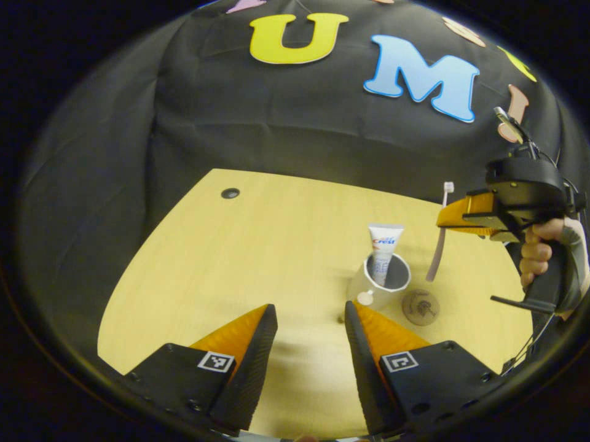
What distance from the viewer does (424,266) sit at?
42.1 cm

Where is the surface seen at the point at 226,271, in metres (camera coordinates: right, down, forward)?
(-0.151, 0.122, 0.398)

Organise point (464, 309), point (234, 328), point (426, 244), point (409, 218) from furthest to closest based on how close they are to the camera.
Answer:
point (409, 218) > point (426, 244) > point (464, 309) > point (234, 328)

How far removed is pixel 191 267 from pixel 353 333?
400mm

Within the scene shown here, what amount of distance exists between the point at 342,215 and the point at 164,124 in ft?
2.924

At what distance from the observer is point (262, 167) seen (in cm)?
73.2

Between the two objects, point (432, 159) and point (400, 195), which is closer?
point (432, 159)

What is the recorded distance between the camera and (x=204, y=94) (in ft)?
1.779

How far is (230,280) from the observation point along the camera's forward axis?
0.379m

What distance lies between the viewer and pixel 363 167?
0.647 m

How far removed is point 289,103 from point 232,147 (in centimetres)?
29.1

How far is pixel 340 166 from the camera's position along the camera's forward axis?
26.11 inches

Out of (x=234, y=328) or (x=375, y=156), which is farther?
(x=375, y=156)

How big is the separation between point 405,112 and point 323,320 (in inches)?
27.36

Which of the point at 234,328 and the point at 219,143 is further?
the point at 219,143

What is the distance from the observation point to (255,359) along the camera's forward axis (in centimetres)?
7.7

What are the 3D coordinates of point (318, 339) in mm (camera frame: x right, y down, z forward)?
(36, 241, 290)

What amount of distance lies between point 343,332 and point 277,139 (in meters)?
0.674

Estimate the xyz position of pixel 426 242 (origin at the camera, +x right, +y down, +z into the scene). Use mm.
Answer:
(391, 71, 491)

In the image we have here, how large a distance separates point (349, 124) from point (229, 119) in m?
0.430

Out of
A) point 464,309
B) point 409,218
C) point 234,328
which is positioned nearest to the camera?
point 234,328

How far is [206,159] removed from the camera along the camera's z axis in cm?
74.8

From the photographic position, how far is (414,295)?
354 millimetres
